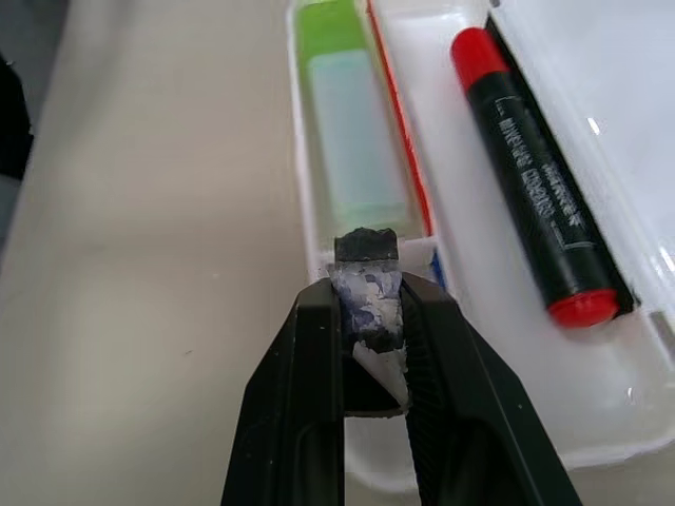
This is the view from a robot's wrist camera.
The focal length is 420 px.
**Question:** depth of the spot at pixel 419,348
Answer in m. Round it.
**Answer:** I'd estimate 0.07 meters.

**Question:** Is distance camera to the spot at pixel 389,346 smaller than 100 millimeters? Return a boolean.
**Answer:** True

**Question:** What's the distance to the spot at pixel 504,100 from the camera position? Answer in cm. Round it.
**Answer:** Depth: 15 centimeters.

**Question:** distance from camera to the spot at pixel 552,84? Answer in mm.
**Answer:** Estimated at 163 millimeters.

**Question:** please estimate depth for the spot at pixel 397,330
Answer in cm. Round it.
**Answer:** Somewhere near 8 centimeters.

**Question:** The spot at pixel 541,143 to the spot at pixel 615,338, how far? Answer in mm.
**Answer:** The distance is about 68 millimeters.

